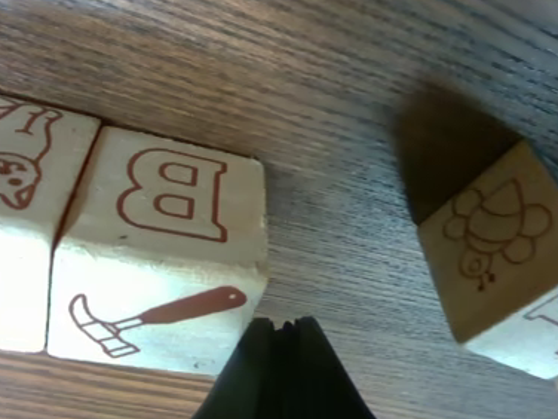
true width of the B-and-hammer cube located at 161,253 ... 30 millimetres
